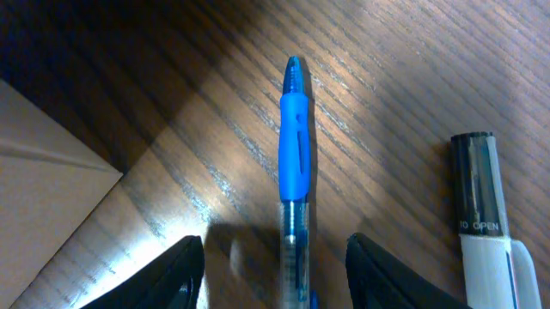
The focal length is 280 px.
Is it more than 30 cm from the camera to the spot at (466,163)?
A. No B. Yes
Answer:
A. No
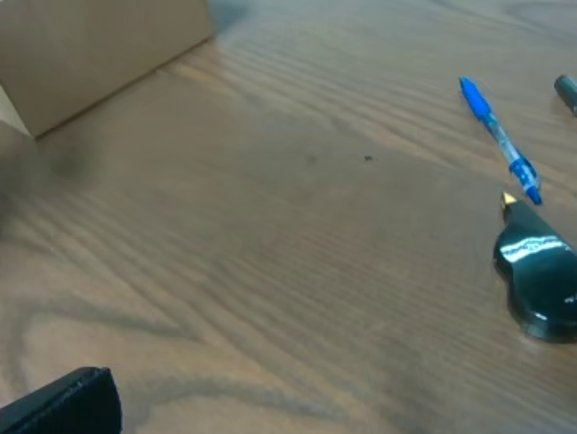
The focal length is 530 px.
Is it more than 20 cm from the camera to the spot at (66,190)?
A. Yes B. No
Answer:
A. Yes
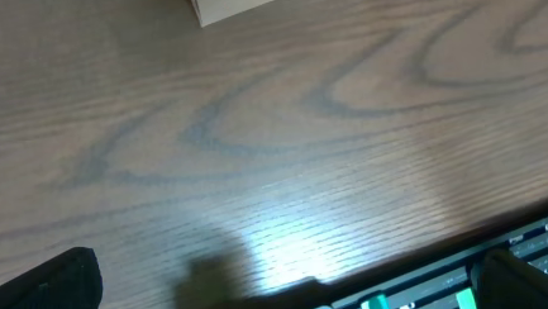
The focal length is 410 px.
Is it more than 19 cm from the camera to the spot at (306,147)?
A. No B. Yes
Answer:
B. Yes
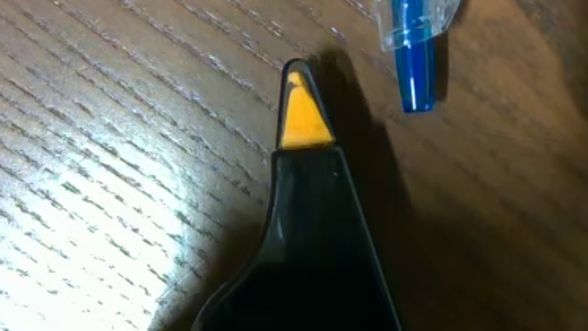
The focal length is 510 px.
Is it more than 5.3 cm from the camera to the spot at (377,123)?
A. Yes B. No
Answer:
A. Yes
